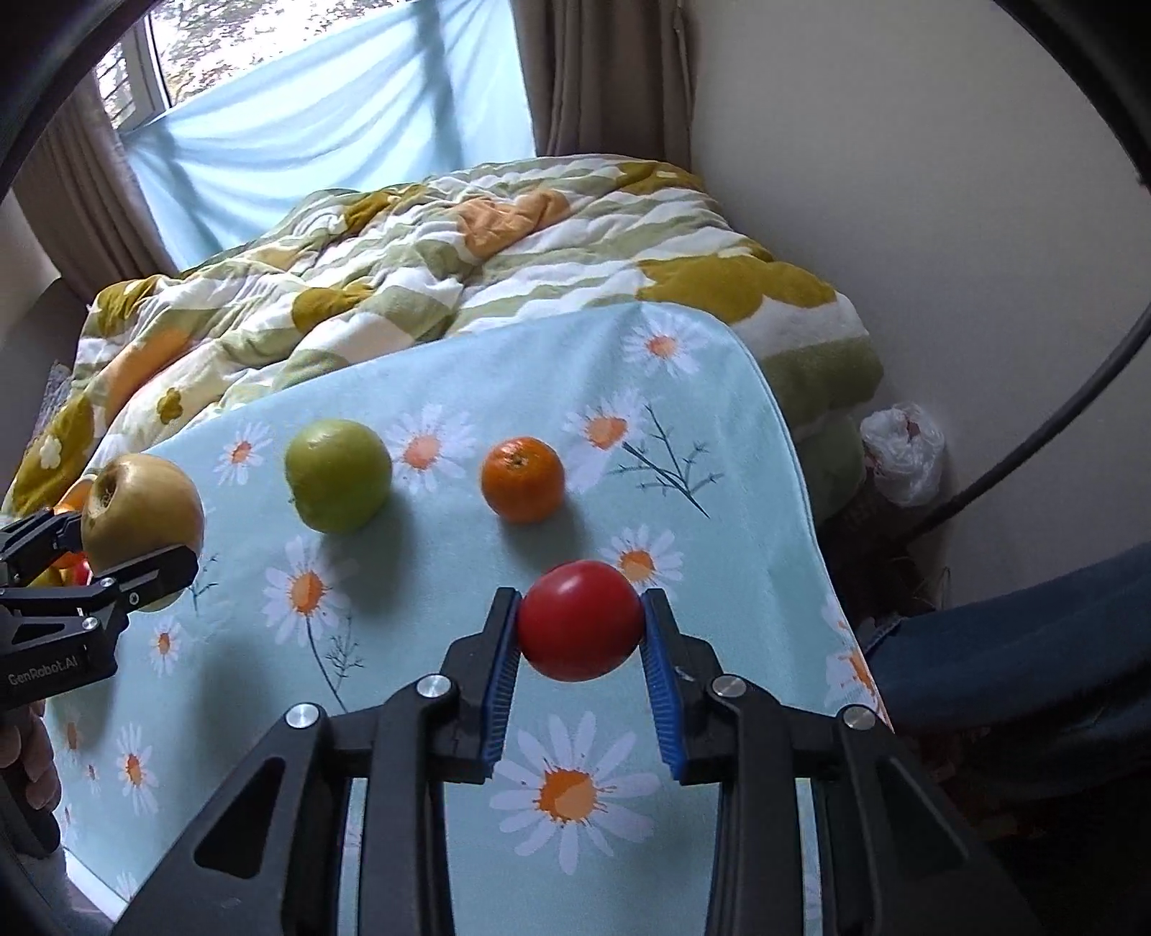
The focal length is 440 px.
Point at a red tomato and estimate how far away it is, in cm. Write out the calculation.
Position in the image: (581, 615)
Edge pixels: (525, 657), (631, 586)
Apparent size = √((631 − 525)² + (657 − 586)²) = 128 px
Physical size ≈ 3.1 cm
Depth = focal length × physical size ÷ apparent size = 440 × 3.1 ÷ 128 = 10.7 cm
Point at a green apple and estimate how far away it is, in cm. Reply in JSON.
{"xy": [337, 466], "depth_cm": 17.2}
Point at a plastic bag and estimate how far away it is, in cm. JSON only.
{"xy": [905, 443], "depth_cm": 51.1}
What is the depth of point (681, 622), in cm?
17.4
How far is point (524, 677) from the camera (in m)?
0.167
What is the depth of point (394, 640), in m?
0.176
